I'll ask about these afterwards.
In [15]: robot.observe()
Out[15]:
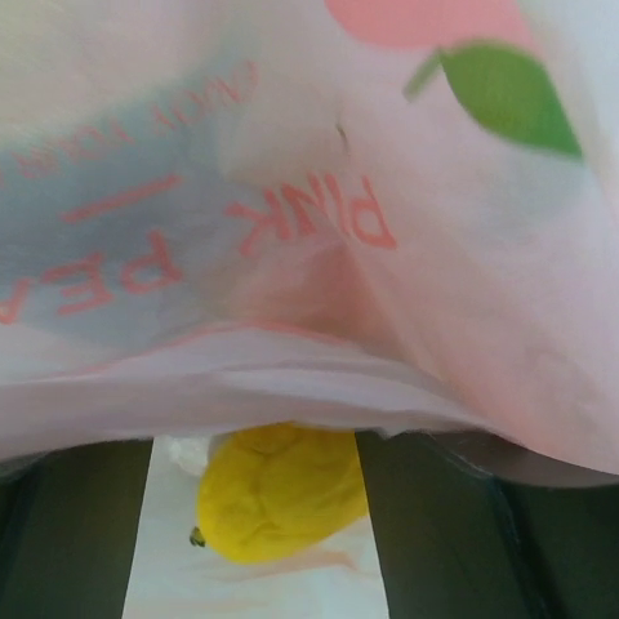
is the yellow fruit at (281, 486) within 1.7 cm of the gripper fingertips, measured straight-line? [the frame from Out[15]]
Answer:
No.
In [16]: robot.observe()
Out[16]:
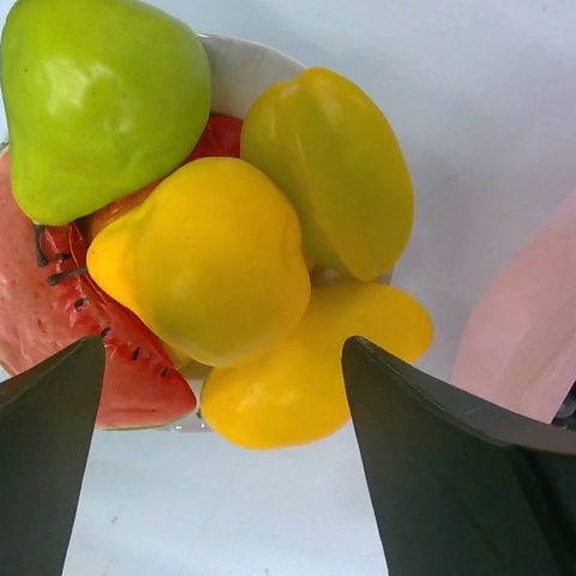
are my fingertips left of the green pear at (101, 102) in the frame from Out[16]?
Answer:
No.
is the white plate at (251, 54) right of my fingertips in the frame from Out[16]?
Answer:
Yes.
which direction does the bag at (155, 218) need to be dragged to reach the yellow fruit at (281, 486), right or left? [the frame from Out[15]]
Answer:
right
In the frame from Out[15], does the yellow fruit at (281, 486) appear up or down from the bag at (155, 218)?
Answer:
down
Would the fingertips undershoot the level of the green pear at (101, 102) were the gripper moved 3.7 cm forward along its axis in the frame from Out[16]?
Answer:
Yes.
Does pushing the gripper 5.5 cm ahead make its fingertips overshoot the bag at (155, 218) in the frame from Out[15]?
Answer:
Yes.
